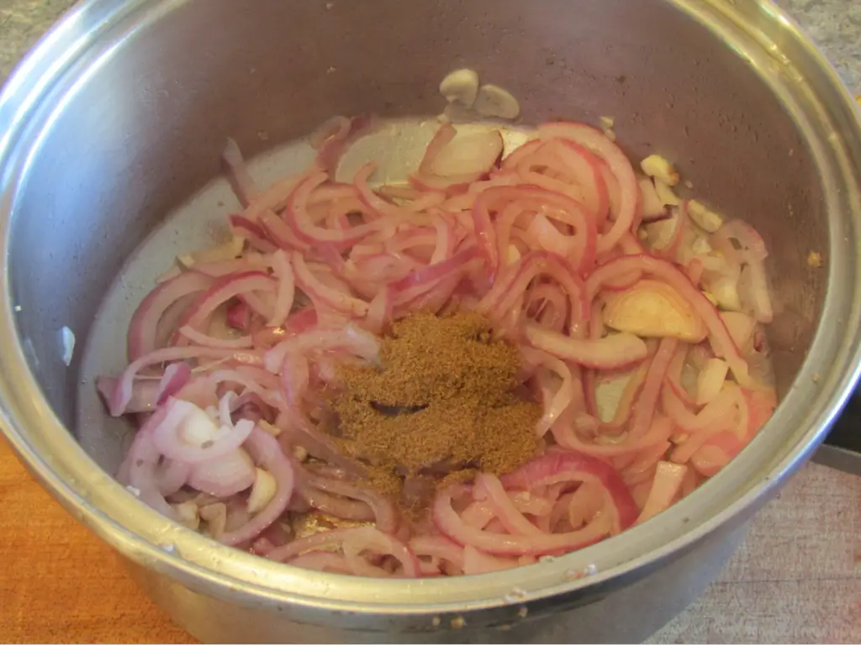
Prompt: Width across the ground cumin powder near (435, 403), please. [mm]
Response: It's about 55 mm across.

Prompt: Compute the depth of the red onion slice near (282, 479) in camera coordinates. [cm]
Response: It's 34.7 cm away.

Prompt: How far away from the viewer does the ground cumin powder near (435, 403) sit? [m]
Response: The depth is 0.349 m.

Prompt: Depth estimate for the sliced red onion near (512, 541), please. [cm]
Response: It's roughly 32.8 cm from the lens.

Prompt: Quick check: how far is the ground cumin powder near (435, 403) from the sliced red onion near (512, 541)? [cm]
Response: My estimate is 4.5 cm.

